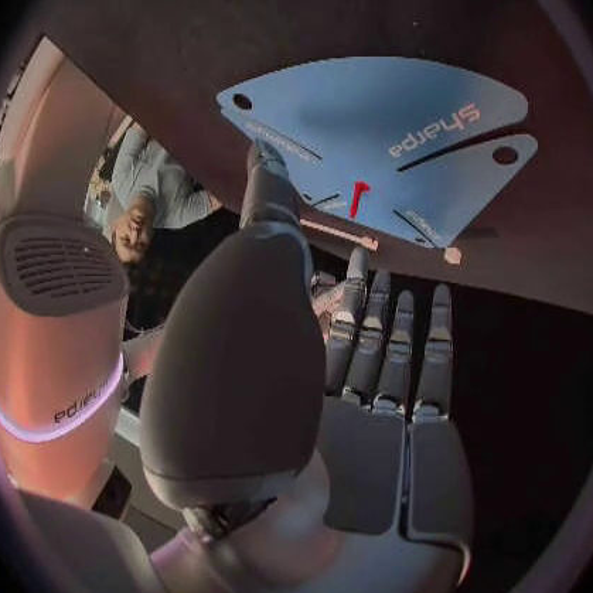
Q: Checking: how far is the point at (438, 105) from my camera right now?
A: 5.9 cm
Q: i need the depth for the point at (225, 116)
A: 13.3 cm
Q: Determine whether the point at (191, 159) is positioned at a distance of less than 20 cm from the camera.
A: no
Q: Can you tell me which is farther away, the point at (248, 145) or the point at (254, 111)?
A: the point at (248, 145)
